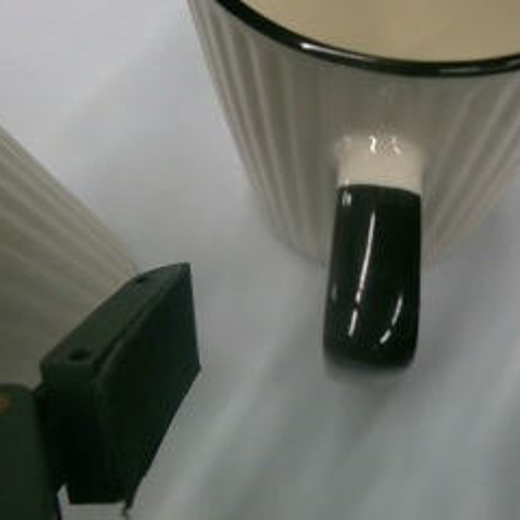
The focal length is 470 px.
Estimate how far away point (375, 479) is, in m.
0.133
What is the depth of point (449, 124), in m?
0.072
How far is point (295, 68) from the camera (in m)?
0.068
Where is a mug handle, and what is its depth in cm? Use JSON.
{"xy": [373, 267], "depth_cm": 7.2}
